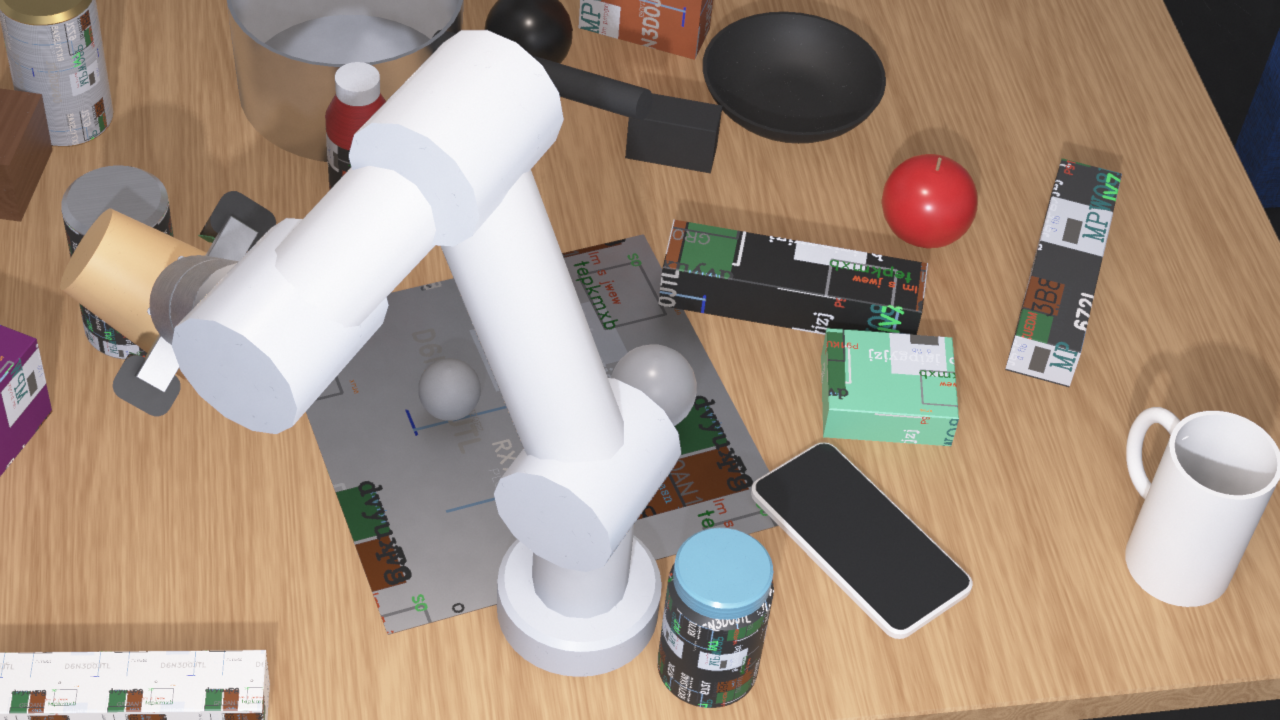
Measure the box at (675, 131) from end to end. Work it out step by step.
Physical span ≈ 6.5 cm
Edges: (628, 124), (717, 139)
Span in pixels = √((717 − 628)² + (139 − 124)²) = 90 px
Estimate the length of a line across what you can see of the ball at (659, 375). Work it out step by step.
Physical span ≈ 5.3 cm
Edges: (628, 352), (693, 402)
Span in pixels = √((693 − 628)² + (402 − 352)²) = 82 px
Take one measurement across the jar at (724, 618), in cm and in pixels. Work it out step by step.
Physical span ≈ 5.9 cm
Edges: (664, 607), (766, 627)
Span in pixels = √((766 − 664)² + (627 − 607)²) = 104 px
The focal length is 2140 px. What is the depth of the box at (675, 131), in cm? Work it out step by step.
Depth = focal length × physical span ÷ span in pixels = 2140 × 6.5 ÷ 90 = 154.6 cm
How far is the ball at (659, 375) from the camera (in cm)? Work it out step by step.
Depth = focal length × physical span ÷ span in pixels = 2140 × 5.3 ÷ 82 = 138.3 cm
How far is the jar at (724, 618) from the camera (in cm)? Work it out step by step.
Depth = focal length × physical span ÷ span in pixels = 2140 × 5.9 ÷ 104 = 121.4 cm
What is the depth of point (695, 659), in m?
1.236
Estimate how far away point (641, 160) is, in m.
1.580
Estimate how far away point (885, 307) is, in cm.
144.8
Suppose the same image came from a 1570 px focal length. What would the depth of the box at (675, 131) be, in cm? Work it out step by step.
Depth = focal length × physical span ÷ span in pixels = 1570 × 6.5 ÷ 90 = 113.4 cm
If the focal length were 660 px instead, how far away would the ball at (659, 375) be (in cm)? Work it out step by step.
Depth = focal length × physical span ÷ span in pixels = 660 × 5.3 ÷ 82 = 42.7 cm
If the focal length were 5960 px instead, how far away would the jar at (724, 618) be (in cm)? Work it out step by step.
Depth = focal length × physical span ÷ span in pixels = 5960 × 5.9 ÷ 104 = 338.1 cm
